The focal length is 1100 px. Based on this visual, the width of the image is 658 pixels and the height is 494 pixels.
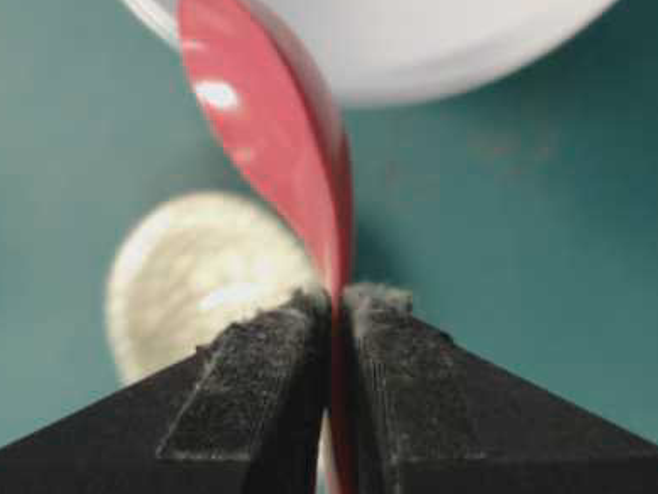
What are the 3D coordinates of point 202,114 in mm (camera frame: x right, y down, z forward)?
(-38, -40, 334)

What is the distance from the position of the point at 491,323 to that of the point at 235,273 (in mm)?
74

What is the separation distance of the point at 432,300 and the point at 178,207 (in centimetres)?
7.7

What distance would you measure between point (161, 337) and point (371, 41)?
10.5cm

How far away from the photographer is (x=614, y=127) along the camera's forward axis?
30.1 cm

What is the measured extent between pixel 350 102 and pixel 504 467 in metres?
0.18

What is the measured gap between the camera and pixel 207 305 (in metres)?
0.32

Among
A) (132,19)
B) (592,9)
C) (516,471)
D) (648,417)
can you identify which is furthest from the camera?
(132,19)

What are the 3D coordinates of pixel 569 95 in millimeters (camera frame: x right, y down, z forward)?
(67, -42, 304)

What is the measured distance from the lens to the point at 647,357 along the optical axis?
30.0 centimetres

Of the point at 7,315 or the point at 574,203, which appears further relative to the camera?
the point at 7,315

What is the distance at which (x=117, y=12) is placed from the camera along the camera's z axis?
0.34 meters

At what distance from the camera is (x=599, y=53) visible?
0.30m

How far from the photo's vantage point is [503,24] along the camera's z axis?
26.9cm

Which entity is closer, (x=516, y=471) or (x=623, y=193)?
(x=516, y=471)

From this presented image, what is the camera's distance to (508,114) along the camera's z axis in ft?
1.01

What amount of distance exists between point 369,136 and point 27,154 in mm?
111

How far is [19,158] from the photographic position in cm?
35.1

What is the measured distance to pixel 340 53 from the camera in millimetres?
274

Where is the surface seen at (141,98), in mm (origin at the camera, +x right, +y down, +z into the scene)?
(-58, -45, 339)

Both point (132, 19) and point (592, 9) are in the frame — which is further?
point (132, 19)

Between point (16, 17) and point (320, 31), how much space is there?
11.9cm

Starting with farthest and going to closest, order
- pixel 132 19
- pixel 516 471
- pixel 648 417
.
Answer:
pixel 132 19 > pixel 648 417 > pixel 516 471
